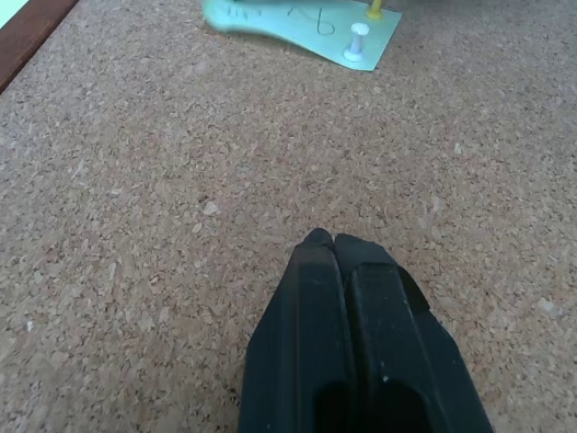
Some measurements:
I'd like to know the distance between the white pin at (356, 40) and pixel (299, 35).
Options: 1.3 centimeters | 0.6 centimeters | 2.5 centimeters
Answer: 2.5 centimeters
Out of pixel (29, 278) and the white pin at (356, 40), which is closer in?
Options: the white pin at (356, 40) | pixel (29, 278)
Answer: pixel (29, 278)
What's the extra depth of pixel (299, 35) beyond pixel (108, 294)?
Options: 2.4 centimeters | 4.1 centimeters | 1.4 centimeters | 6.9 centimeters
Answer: 6.9 centimeters
